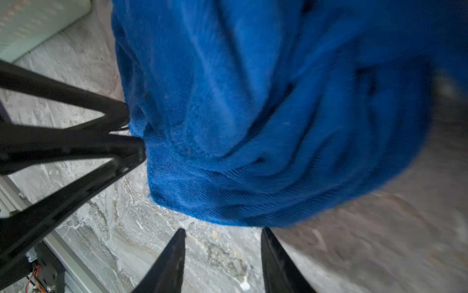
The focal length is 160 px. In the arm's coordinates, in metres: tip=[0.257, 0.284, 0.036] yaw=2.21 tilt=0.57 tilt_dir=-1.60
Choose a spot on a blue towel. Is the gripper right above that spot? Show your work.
Blue towel: at (262, 61)
Spot straight below the gripper: (231, 224)
Gap right in the image ≈ 0.025 m
Gap up in the image ≈ 0.081 m
Image right, in the arm's axes = (cos(yaw), sin(yaw)) = (cos(2.21), sin(2.21)) = (-0.597, 0.803)
Image up, in the arm's axes = (-sin(yaw), cos(yaw)) = (-0.803, -0.597)
Move = gap right × image right + gap up × image up = 0.025 × (-0.597, 0.803) + 0.081 × (-0.803, -0.597) = (-0.080, -0.028) m
New position = tip + move = (0.257, 0.284) + (-0.080, -0.028) = (0.177, 0.256) m
Length of the move = √((-0.080)² + (-0.028)²) = 0.085 m
Lined up (within 0.02 m)? 0.085 ≥ 0.02, so no
